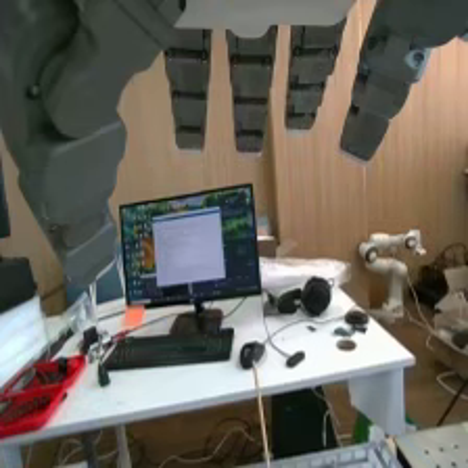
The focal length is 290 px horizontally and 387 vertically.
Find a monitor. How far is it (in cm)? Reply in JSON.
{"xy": [197, 249], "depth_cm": 112.4}
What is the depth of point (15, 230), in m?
2.808
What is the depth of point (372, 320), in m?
1.001
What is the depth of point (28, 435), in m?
0.738
